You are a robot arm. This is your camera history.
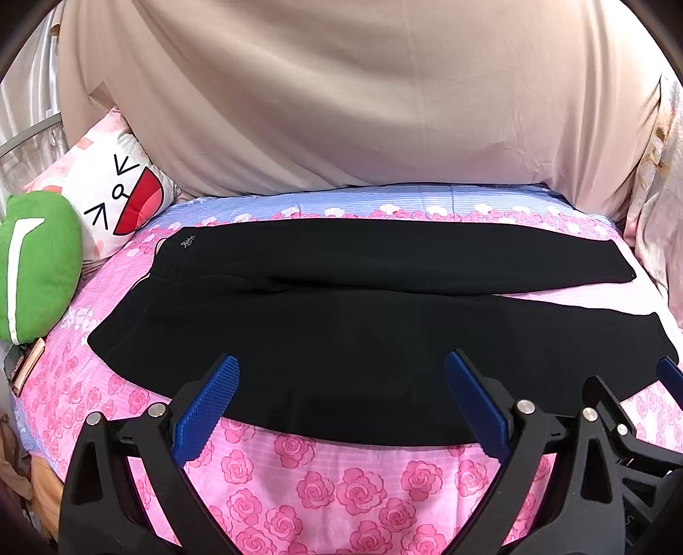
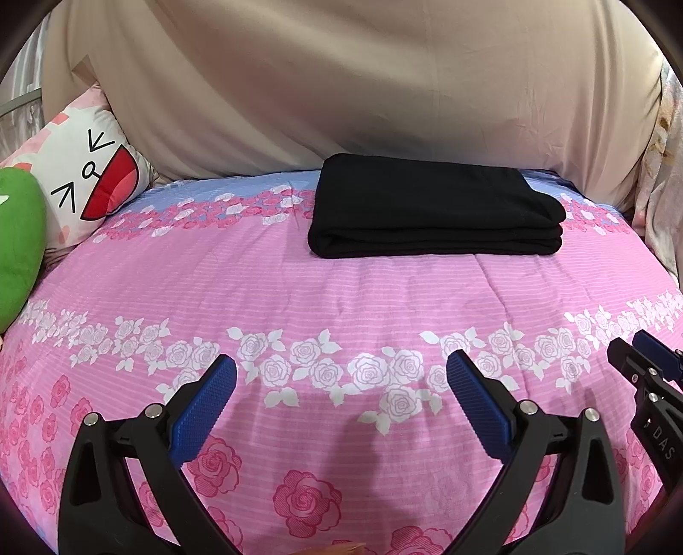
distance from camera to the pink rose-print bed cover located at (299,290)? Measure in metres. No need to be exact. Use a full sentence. The pink rose-print bed cover located at (299,290) sits 0.23 m from the camera.
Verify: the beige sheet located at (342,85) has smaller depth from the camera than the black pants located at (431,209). No.
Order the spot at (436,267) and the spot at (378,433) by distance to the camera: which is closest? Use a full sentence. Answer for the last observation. Measured from the camera, the closer of the spot at (436,267) and the spot at (378,433) is the spot at (378,433).
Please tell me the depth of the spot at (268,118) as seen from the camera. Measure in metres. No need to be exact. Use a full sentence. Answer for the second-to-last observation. The z-distance from the camera to the spot at (268,118) is 0.41 m.
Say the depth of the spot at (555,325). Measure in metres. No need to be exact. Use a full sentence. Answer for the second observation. Seen from the camera, the spot at (555,325) lies at a depth of 0.18 m.
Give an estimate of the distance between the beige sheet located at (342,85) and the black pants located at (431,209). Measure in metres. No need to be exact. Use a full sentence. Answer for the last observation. The black pants located at (431,209) lie at a distance from the beige sheet located at (342,85) of about 0.24 m.
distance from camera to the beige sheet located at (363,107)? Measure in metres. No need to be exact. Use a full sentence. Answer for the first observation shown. The distance from the camera to the beige sheet located at (363,107) comes out to 0.37 m.
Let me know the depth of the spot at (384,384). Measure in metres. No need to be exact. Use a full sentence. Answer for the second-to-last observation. The camera sees the spot at (384,384) at a depth of 0.22 m.
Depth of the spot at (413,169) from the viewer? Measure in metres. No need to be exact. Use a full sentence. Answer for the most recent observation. The spot at (413,169) has a depth from the camera of 0.34 m.
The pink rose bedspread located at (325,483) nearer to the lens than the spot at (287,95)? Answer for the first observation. Yes.
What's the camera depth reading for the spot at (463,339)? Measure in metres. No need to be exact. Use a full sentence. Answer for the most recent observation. Along the camera's viewing axis, the spot at (463,339) is 0.18 m out.
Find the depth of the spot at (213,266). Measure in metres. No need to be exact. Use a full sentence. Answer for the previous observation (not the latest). The photo places the spot at (213,266) at a depth of 0.35 m.
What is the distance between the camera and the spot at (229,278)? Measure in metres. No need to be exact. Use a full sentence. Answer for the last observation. The z-distance from the camera to the spot at (229,278) is 0.24 m.
